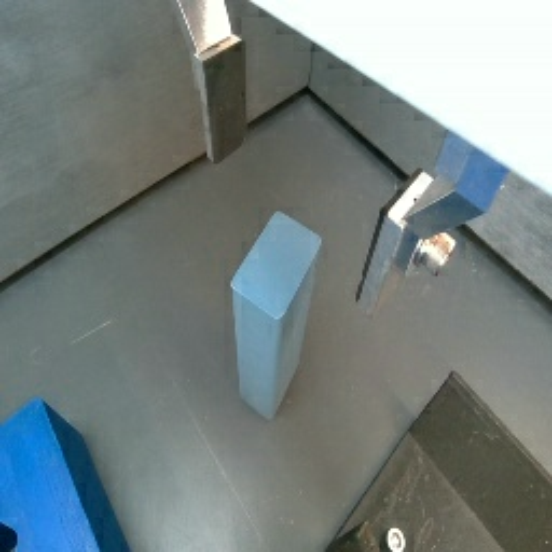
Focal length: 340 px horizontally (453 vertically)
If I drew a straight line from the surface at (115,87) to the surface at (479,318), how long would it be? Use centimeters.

Approximately 32.6 cm.

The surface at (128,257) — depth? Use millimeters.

Approximately 275 mm.

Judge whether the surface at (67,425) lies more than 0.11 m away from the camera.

yep

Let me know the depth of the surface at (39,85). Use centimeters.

Maybe 25.4 cm.

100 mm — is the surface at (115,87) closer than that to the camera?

nope

